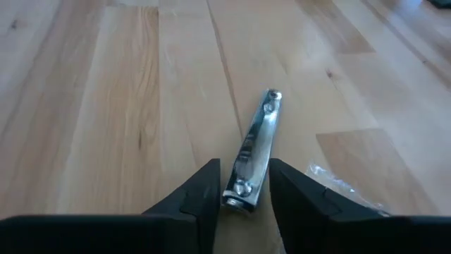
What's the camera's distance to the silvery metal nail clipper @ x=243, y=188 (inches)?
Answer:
3.8 in
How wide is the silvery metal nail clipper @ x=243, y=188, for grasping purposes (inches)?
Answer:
0.6 in
